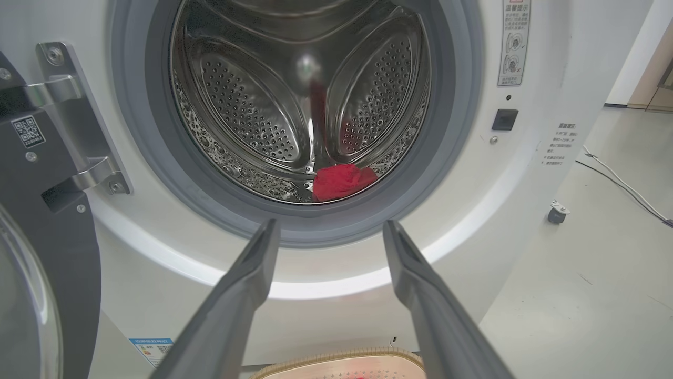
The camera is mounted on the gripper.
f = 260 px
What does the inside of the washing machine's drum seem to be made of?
It seems to be made of shiny metal.

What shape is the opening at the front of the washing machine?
The opening is round.

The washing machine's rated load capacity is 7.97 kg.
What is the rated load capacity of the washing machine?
The washing machine's rated load capacity is 7.97 kg.

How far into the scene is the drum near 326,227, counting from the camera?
31.2 cm

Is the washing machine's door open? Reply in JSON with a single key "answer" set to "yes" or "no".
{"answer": "yes"}

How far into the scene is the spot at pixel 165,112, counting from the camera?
24.9 cm

